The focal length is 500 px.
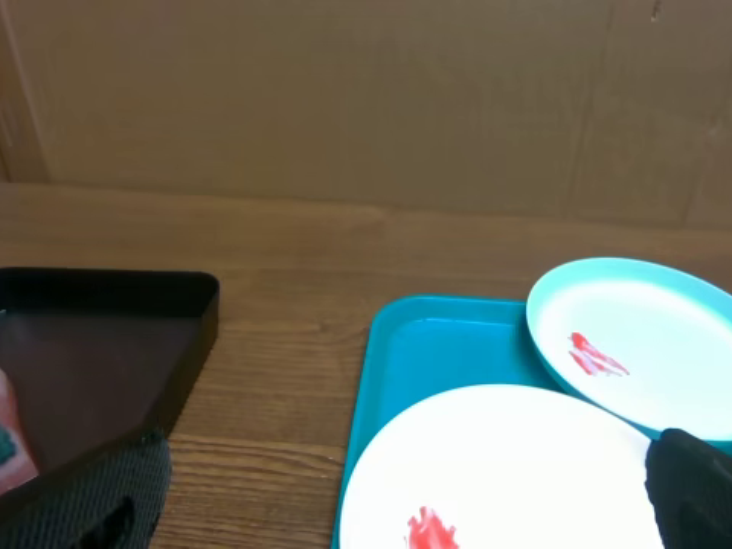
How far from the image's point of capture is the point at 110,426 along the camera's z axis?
0.314 meters

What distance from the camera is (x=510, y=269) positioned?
0.487 m

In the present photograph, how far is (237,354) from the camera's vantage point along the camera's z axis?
0.378m

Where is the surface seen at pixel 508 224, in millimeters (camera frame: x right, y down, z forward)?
(170, -59, 578)

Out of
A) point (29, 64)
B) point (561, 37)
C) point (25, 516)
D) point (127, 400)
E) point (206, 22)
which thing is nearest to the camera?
point (25, 516)

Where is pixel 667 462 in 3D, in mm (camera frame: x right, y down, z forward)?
(54, 34, 84)

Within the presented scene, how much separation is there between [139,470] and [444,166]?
1.807 feet

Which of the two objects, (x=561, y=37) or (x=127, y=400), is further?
(x=561, y=37)

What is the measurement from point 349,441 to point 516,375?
0.134 meters

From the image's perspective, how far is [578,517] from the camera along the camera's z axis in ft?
0.821

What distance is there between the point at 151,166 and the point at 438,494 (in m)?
0.564

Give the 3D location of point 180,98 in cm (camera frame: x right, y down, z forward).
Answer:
(-21.9, -21.0, 61.0)

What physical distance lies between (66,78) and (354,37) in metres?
0.354

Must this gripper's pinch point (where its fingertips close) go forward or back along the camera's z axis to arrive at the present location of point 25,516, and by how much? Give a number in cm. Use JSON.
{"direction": "back", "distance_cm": 2.9}

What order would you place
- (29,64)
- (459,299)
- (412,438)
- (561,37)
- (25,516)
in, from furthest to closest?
(29,64) → (561,37) → (459,299) → (412,438) → (25,516)

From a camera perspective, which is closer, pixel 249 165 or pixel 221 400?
pixel 221 400

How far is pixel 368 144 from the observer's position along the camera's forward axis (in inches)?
23.60

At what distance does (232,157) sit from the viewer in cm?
63.5

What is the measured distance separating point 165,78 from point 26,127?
0.206m

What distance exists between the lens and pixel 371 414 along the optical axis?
317 mm

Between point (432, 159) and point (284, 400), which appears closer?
point (284, 400)

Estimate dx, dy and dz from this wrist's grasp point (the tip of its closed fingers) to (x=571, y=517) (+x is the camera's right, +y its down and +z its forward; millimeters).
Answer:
(101, 94, 156)

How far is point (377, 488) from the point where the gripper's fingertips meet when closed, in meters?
0.185

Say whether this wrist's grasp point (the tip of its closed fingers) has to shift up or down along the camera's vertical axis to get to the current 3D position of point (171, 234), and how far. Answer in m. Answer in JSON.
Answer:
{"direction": "up", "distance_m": 0.078}

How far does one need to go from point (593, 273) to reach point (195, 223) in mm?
424

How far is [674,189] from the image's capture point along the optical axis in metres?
0.563

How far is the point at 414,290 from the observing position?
45.3cm
